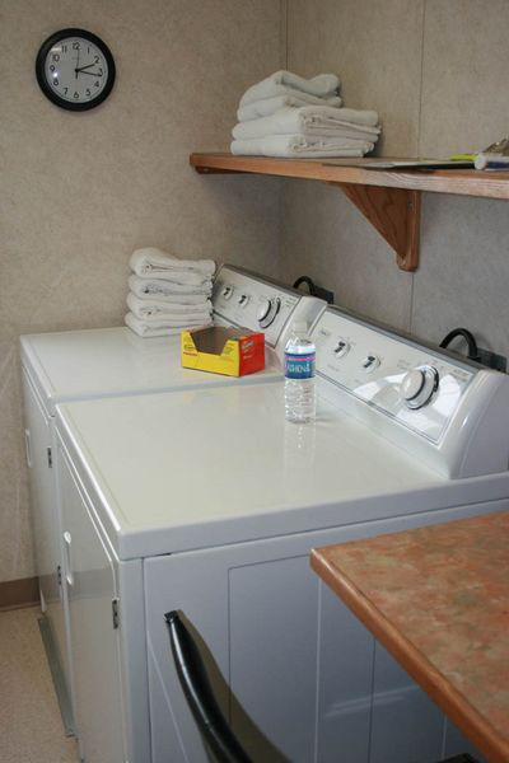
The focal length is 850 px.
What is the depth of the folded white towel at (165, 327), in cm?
269.3
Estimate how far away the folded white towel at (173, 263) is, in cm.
268.0
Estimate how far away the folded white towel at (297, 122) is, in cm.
212.8
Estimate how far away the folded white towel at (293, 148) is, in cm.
212.9
